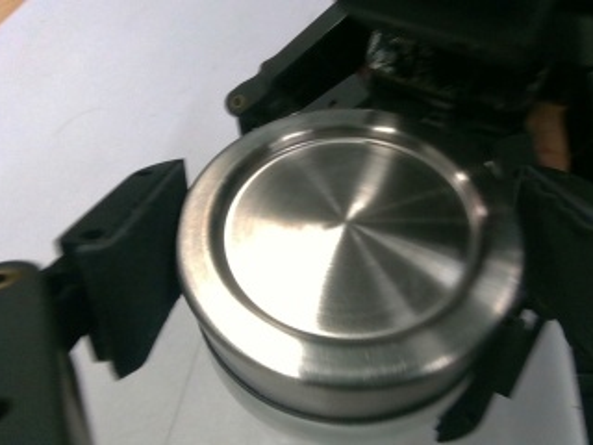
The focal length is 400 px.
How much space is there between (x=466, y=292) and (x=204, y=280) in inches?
1.94

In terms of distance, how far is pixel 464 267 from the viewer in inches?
2.99

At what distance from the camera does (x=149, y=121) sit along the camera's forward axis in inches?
12.74

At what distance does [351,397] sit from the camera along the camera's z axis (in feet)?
0.217

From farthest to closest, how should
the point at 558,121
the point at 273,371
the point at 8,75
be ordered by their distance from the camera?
the point at 8,75 > the point at 558,121 > the point at 273,371

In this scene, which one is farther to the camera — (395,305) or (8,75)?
(8,75)

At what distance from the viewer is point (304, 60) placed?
0.414ft

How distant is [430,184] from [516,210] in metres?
0.019

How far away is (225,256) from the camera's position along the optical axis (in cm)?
8.1

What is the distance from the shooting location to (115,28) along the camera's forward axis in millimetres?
402

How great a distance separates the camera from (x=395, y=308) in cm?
7.2

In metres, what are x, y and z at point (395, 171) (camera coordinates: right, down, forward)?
(0.022, -0.011, 0.089)

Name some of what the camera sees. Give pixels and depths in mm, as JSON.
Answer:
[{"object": "round brushed-steel lid", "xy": [351, 251], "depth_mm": 80}]

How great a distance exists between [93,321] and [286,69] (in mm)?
91

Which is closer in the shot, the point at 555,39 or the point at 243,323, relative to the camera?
the point at 243,323

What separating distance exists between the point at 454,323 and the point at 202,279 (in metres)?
0.047

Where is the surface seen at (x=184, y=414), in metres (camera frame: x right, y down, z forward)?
(-0.055, 0.095, 0.203)

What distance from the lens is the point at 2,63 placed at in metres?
0.374
